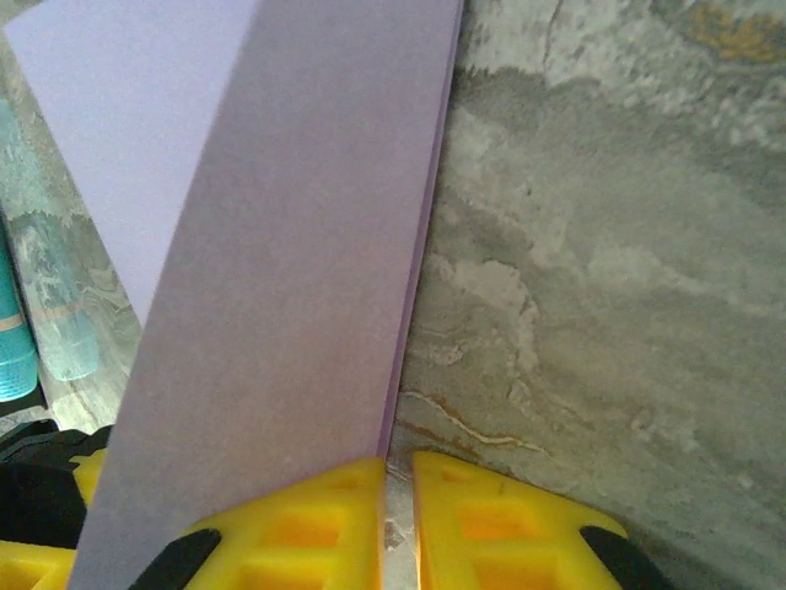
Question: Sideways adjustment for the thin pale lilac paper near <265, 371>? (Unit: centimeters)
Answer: Probably 2.2 cm left.

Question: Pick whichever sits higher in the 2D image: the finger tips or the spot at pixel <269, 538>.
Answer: In the 2D image, the finger tips appear higher than the spot at pixel <269, 538>.

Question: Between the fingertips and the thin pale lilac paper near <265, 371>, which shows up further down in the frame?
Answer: In the frame, the fingertips appear further down.

